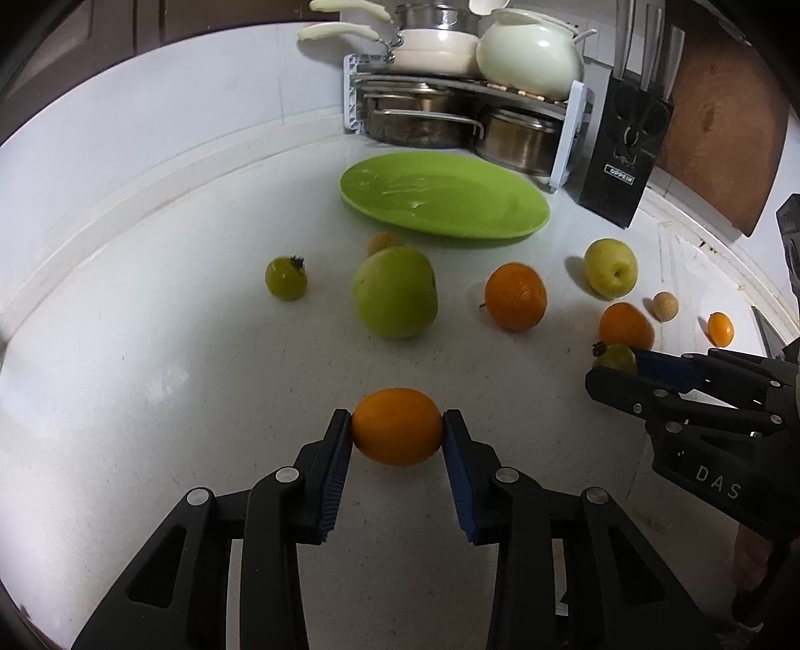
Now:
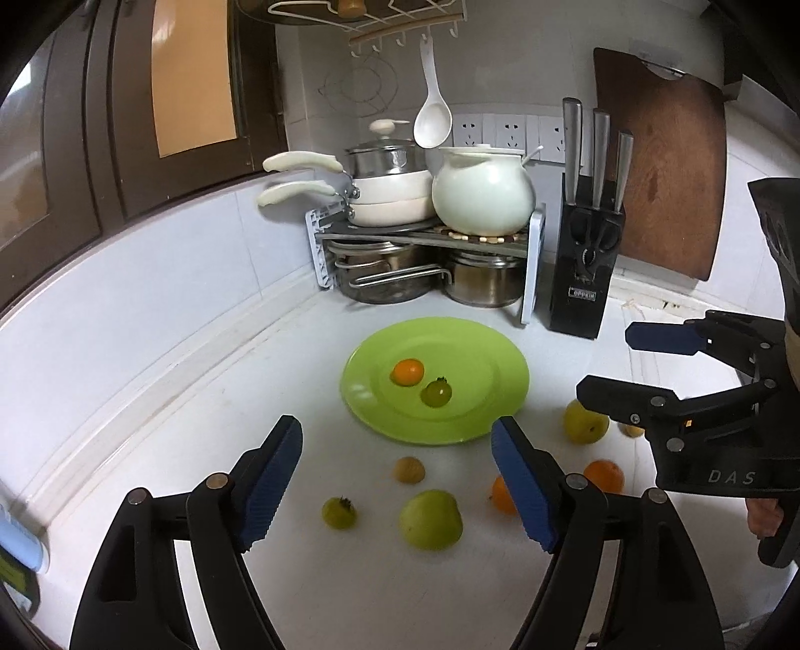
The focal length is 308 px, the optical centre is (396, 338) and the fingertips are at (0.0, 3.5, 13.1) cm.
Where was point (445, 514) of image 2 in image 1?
[416, 270]
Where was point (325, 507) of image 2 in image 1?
[272, 266]
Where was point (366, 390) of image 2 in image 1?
[366, 186]
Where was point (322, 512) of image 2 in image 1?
[267, 275]
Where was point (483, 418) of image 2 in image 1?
[490, 226]
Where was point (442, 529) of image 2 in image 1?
[410, 290]
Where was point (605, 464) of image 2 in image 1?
[632, 309]
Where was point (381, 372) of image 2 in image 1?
[388, 180]
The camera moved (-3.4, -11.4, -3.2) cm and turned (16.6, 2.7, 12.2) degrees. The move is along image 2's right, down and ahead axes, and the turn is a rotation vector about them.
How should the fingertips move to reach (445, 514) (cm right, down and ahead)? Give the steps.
Same point in image 1: (416, 270)
Lens distortion: too large to triangulate
Estimated depth: about 19.1 cm
Right of the camera: about 3.4 cm
Down from the camera: about 12.5 cm
Offset = (right, down, depth) - fingertips = (3.4, 12.5, 19.1) - (0.0, 3.5, 13.1) = (3.4, 9.0, 6.0) cm
Between the fingers? no
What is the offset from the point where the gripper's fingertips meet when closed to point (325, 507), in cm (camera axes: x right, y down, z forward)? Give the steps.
Same point in image 1: (272, 266)
Lens distortion: too large to triangulate
Estimated depth: about 22.2 cm
Right of the camera: about -5.9 cm
Down from the camera: about 13.9 cm
Offset = (right, down, depth) - fingertips = (-5.9, 13.9, 22.2) - (0.0, 3.5, 13.1) = (-5.9, 10.4, 9.1) cm
Between the fingers? no
